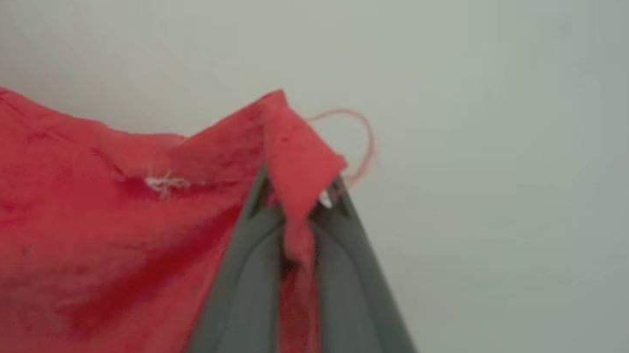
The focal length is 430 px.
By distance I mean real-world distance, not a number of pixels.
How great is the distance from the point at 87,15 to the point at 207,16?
8.7 centimetres

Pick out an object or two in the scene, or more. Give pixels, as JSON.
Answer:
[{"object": "loose thread", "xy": [371, 142]}]

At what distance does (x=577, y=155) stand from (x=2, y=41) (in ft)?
1.435

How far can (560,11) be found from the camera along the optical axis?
31.5cm

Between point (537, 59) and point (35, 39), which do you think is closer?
point (35, 39)

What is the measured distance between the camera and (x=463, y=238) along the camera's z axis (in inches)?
14.28

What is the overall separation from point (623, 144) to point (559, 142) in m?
0.047

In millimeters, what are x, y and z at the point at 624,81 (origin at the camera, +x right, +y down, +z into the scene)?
(235, -72, 322)

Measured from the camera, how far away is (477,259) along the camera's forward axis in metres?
0.366

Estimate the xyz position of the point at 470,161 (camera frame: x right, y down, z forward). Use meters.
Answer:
(0.125, -0.013, 0.349)

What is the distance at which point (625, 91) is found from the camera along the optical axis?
0.324m

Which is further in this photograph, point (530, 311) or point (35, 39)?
point (530, 311)

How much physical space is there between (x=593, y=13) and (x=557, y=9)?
2.5cm

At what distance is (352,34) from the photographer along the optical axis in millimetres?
331

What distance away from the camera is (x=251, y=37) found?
1.071 feet

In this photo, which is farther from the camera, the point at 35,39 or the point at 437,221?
the point at 437,221

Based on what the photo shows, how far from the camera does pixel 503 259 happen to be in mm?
363

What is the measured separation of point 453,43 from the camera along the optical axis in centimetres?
33.1
